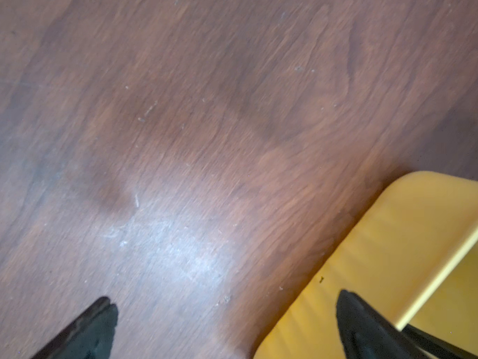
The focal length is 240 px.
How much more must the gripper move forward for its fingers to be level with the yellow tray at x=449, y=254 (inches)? 1.4 in.
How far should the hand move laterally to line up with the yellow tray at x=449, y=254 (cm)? 12.5 cm to the right.
